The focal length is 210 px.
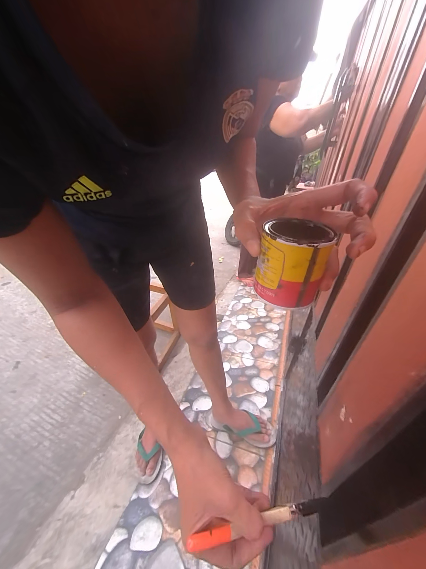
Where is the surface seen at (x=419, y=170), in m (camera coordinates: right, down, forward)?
(0.231, -0.128, 0.235)

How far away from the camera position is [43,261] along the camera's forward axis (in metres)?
0.253

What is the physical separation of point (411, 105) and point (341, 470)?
0.487 m

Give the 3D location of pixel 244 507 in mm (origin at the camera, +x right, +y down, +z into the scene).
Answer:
(29, 202, 190)

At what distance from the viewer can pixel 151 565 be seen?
54.4 cm

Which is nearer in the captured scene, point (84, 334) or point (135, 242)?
point (84, 334)

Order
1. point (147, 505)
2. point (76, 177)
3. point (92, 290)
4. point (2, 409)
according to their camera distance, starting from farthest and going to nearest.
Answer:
point (2, 409) → point (147, 505) → point (92, 290) → point (76, 177)

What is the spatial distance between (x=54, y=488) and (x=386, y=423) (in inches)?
40.38

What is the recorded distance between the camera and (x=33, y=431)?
2.754ft

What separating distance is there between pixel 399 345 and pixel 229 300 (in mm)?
1375

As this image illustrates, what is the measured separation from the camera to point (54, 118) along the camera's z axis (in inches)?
5.52

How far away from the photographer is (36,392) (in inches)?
38.36

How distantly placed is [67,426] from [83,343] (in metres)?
0.916

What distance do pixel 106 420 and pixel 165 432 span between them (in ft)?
2.902

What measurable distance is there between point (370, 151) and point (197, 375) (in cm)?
103.7

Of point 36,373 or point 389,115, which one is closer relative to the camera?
point 389,115

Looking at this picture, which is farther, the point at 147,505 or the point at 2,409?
the point at 2,409

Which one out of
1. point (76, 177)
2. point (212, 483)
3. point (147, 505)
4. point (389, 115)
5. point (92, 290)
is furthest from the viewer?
point (147, 505)

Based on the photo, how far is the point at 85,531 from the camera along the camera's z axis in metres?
0.619

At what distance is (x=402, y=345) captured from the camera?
0.184m

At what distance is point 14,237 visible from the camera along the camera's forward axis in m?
0.230

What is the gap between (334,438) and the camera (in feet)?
0.924

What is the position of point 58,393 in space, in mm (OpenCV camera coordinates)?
(-717, 504, 970)
